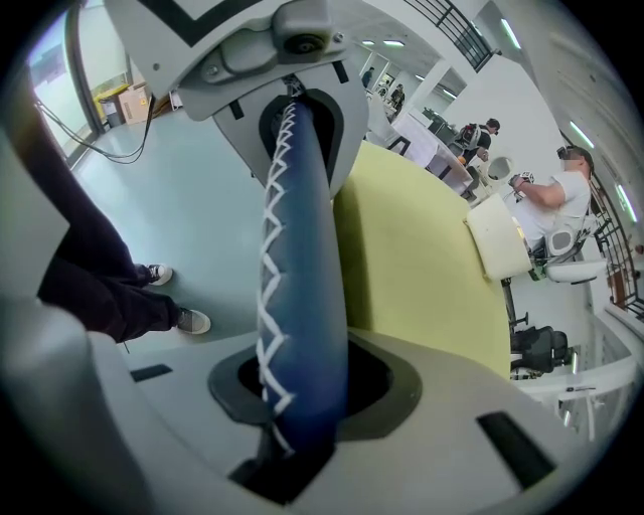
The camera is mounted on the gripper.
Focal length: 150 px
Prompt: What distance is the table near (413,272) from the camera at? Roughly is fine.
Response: 19 centimetres.

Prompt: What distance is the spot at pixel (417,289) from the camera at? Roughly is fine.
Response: 18 centimetres.

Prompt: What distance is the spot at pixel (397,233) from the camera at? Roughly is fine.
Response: 20 centimetres.

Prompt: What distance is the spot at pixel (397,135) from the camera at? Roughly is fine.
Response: 92 centimetres.

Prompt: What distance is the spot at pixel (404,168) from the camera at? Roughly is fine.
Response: 32 centimetres.

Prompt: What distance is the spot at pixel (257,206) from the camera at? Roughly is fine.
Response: 102 centimetres.

